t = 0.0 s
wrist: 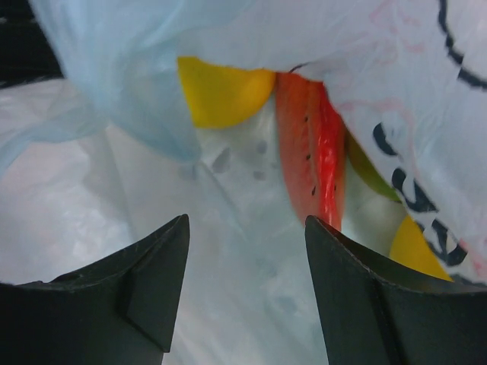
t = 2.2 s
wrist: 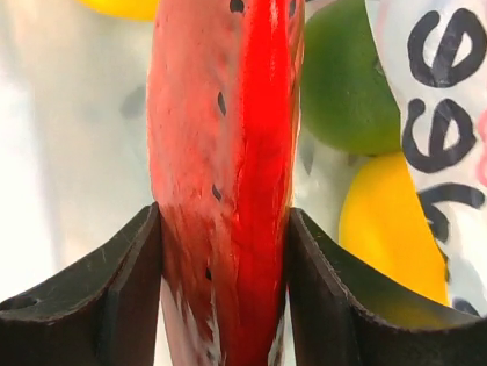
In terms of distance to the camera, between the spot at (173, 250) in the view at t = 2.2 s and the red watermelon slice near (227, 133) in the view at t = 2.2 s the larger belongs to the spot at (173, 250) in the view at t = 2.2 s.
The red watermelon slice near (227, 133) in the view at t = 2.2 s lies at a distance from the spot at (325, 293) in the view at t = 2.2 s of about 0.036 m.
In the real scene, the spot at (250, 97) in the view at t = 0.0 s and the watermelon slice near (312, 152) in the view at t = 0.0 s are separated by 0.053 m, point to point.
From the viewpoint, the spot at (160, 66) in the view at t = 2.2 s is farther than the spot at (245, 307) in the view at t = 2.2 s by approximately 0.022 m.
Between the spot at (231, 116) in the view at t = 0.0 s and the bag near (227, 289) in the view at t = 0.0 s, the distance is 0.126 m.
